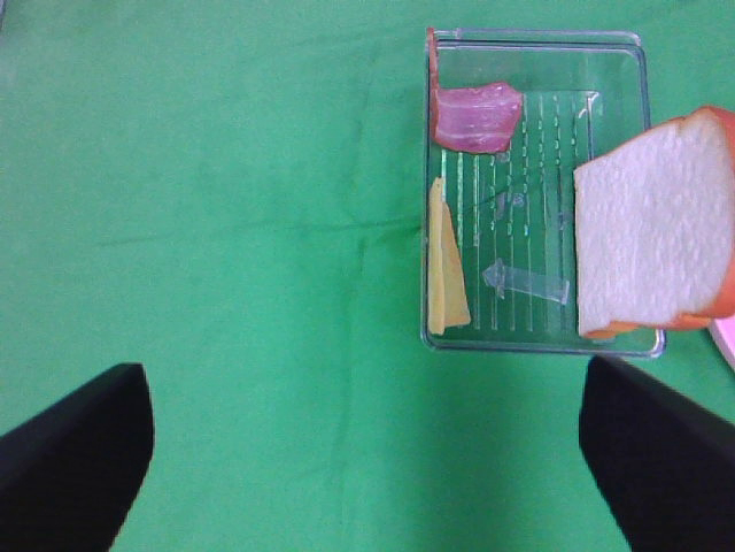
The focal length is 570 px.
(1) how far between the spot at (255, 100) and the spot at (106, 365)
[A] 64 millimeters
[B] 201 millimeters
[C] 113 millimeters
[D] 355 millimeters
Solution: B
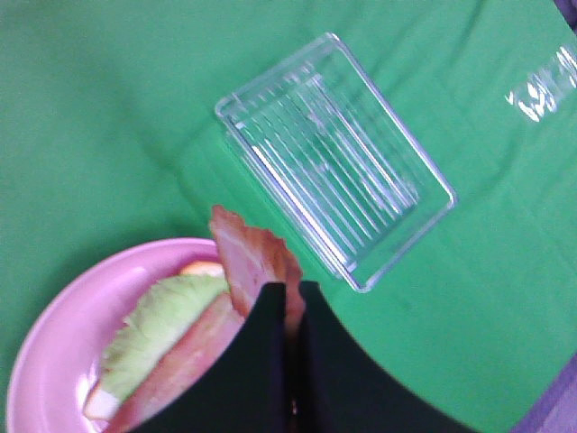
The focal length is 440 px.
(2) how far between the spot at (201, 144) and the spot at (141, 225)
[A] 169 millimeters
[B] 339 millimeters
[C] 84 millimeters
[D] 42 millimeters
Solution: C
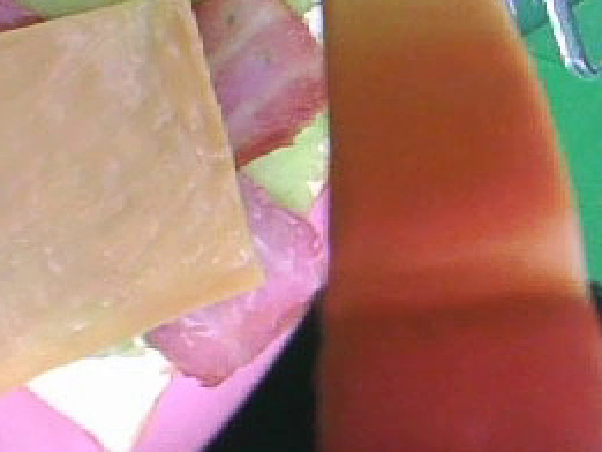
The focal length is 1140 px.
(3) how far between the spot at (522, 310) and the spot at (192, 215)
[A] 217 millimeters
[B] 383 millimeters
Solution: A
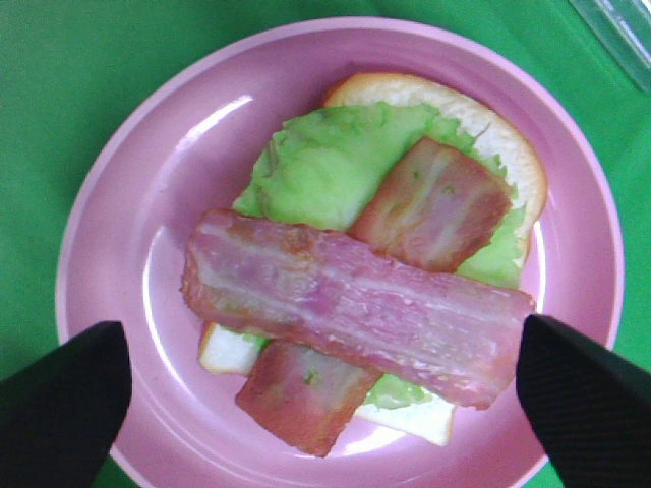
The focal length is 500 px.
(4) how far between the spot at (236, 281) and the spot at (225, 228)
Measure in mm.
Solution: 19 millimeters
